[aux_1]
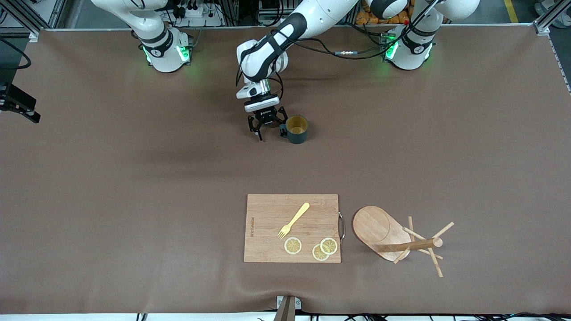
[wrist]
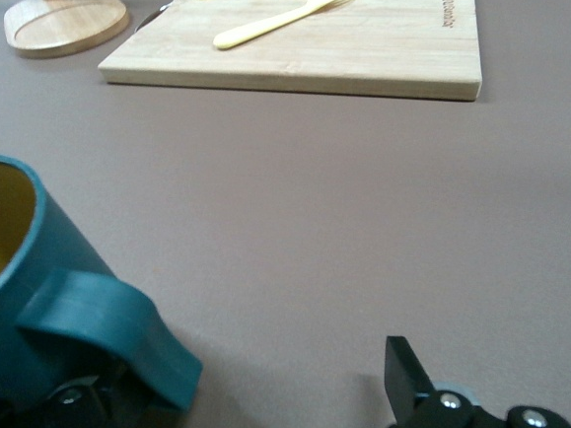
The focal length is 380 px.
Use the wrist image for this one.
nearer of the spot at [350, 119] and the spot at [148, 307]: the spot at [148, 307]
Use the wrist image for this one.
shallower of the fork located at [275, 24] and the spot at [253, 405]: the spot at [253, 405]
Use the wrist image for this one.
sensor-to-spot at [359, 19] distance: 35.1 cm
